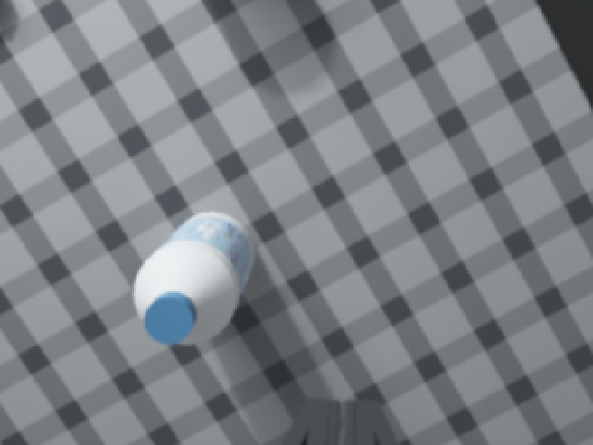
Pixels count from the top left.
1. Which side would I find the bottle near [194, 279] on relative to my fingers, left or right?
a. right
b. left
b. left
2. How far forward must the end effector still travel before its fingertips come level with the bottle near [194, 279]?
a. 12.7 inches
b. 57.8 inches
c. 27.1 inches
a. 12.7 inches
